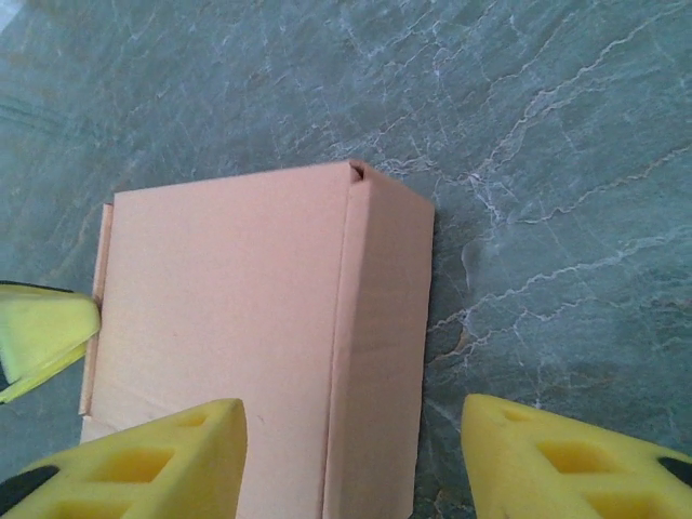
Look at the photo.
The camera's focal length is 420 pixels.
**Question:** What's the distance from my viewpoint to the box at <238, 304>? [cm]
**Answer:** 13.2 centimeters

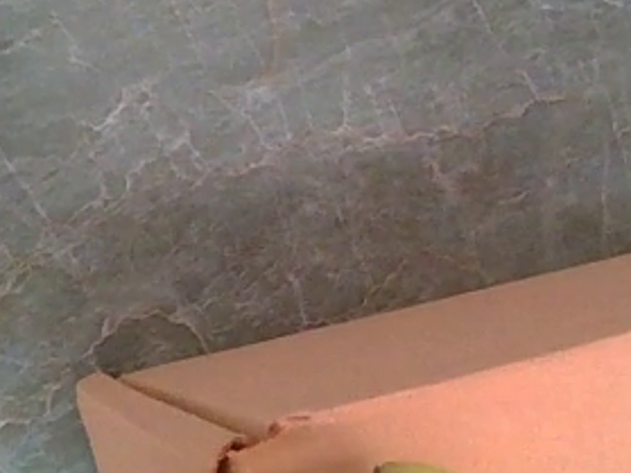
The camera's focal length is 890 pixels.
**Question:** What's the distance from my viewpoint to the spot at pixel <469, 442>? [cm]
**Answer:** 10.4 centimeters

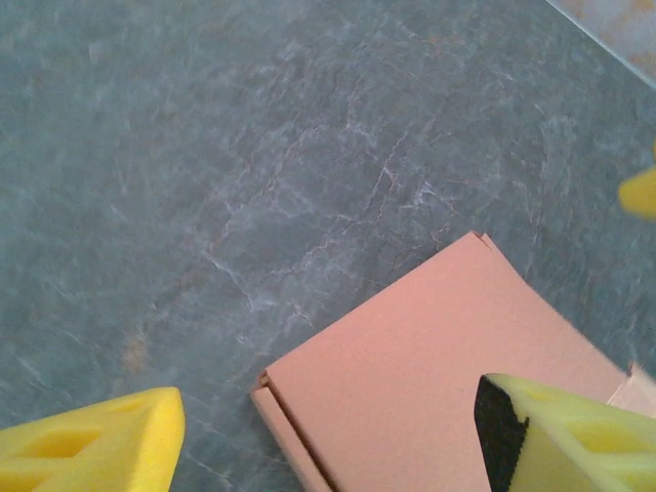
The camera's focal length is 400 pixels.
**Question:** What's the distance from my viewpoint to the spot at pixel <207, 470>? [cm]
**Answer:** 18.1 centimeters

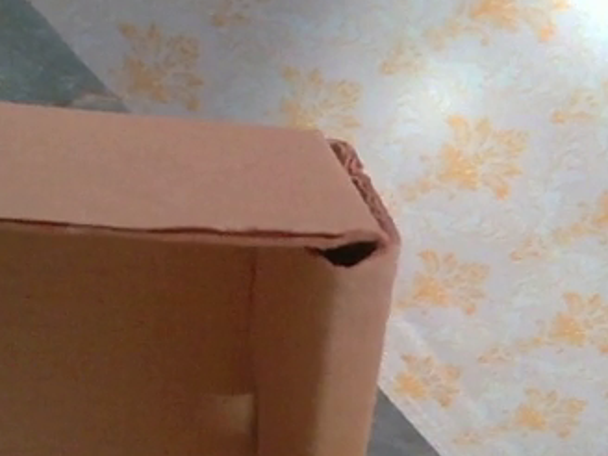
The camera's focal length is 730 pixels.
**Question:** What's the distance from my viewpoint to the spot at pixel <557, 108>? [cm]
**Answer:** 38.9 centimeters

